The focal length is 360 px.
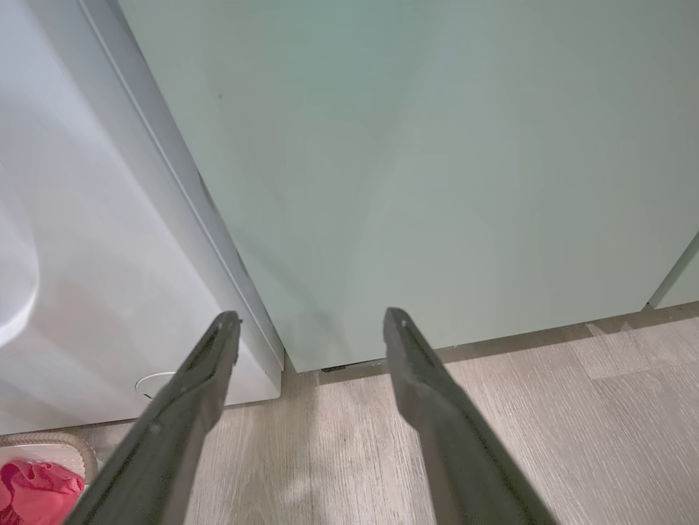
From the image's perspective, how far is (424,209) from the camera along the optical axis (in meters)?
0.272

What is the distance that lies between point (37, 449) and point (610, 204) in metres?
0.608

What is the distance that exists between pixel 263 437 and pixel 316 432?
73 millimetres

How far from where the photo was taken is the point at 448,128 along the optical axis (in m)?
0.228

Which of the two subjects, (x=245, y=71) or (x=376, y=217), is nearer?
(x=245, y=71)

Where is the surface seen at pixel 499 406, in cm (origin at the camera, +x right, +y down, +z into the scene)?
(18.8, 18.2, 46.6)

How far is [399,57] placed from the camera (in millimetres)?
192

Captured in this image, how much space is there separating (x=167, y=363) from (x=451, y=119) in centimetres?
36.0

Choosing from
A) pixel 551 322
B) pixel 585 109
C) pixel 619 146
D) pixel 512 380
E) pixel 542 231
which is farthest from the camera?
pixel 512 380

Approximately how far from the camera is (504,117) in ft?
0.751

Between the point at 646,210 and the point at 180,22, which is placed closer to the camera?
the point at 180,22

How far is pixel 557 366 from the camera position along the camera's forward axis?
494 mm

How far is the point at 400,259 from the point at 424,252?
0.020 metres

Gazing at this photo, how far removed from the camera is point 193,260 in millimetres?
269

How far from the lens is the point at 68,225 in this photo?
0.732 ft

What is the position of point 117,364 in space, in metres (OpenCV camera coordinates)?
(-0.253, 0.113, 0.359)

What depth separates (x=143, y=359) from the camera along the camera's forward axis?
35.7 centimetres

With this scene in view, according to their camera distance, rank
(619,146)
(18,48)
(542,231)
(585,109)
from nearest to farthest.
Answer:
(18,48), (585,109), (619,146), (542,231)

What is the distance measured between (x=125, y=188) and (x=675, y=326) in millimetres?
667

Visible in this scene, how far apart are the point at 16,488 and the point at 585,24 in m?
0.664

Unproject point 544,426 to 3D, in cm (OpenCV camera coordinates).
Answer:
(23.2, 19.7, 44.5)

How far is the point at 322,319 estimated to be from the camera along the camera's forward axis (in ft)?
1.156
